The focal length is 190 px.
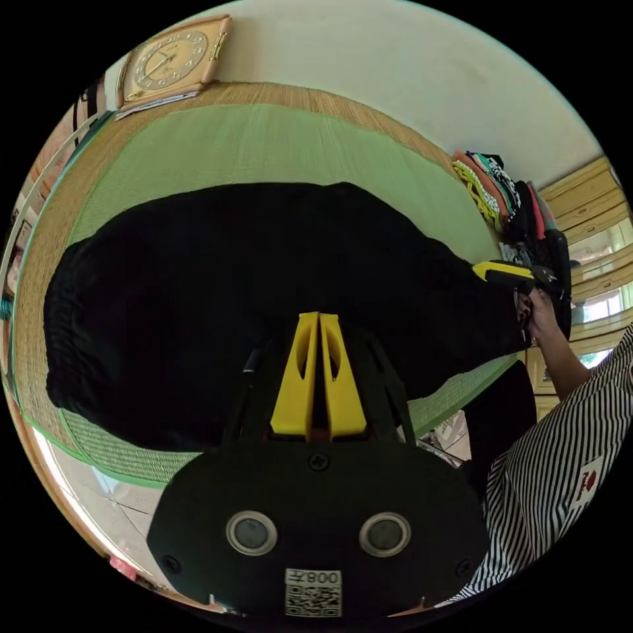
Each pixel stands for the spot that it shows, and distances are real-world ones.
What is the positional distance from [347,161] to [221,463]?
0.502m

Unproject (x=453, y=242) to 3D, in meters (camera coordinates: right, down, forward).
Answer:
(0.371, -0.223, 0.411)

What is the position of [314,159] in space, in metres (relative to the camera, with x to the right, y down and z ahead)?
(-0.014, -0.335, 0.295)

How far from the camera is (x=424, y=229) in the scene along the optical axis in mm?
366

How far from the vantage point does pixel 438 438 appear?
110.9cm

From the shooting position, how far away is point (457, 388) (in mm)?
301

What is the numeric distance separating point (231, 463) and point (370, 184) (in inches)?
18.40

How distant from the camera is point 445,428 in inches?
44.92

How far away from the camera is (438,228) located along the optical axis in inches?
15.48

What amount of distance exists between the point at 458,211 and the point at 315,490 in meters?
0.781

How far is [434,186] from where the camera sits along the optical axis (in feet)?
1.453

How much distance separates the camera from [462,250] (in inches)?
16.72

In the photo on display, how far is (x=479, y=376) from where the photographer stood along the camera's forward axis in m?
0.340

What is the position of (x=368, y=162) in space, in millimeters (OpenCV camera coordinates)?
(117, -394, 347)

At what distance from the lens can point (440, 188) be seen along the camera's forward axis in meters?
0.459

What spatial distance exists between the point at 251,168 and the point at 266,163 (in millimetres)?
32
